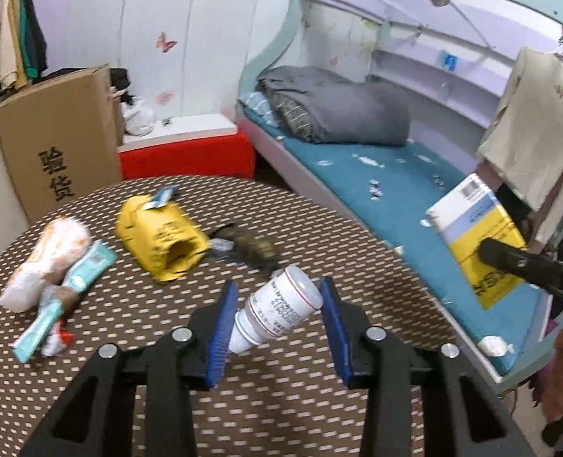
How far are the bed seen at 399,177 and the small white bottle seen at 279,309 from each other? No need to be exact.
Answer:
1208 mm
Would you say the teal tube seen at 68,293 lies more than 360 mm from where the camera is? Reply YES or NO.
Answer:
NO
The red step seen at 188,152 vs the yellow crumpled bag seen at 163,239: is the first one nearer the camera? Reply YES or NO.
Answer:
NO
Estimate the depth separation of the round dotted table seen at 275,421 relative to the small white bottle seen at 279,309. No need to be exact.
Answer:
43 mm
